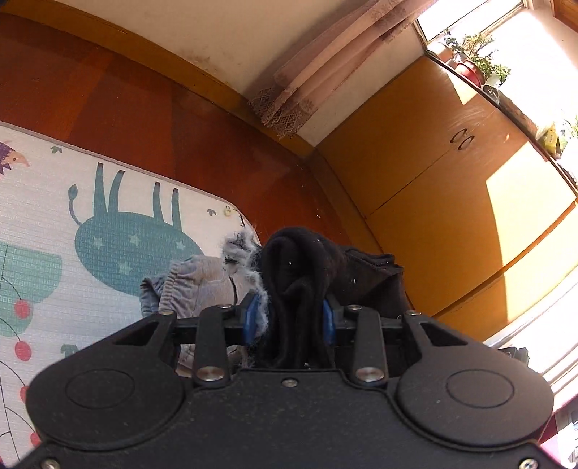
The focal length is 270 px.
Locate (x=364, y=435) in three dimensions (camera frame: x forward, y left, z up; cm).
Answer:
(4.2, -1.5, -4.1)

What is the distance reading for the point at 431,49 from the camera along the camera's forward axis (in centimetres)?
109.6

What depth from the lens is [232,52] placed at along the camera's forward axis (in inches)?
35.69

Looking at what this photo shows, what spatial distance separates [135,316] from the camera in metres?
0.32

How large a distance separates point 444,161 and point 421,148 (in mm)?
131

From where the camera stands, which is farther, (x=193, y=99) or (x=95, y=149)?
(x=193, y=99)

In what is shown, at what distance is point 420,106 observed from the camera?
1.12 metres

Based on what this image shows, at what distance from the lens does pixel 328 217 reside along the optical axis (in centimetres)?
122.6

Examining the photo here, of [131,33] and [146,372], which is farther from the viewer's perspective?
[131,33]

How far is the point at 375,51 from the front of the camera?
3.046 ft

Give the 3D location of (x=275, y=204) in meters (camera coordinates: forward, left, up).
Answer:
(0.902, 0.050, 0.095)

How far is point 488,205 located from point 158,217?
1120mm

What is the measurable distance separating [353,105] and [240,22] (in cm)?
77.2

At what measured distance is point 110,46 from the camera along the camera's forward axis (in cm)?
64.6

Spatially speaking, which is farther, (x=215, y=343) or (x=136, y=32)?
(x=136, y=32)

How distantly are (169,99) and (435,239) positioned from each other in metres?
1.16

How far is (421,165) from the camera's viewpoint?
3.560 feet

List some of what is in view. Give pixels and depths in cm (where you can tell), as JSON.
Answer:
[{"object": "black garment", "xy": [300, 274]}, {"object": "play mat", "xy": [43, 223]}, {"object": "grey garment", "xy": [195, 285], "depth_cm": 29.0}]
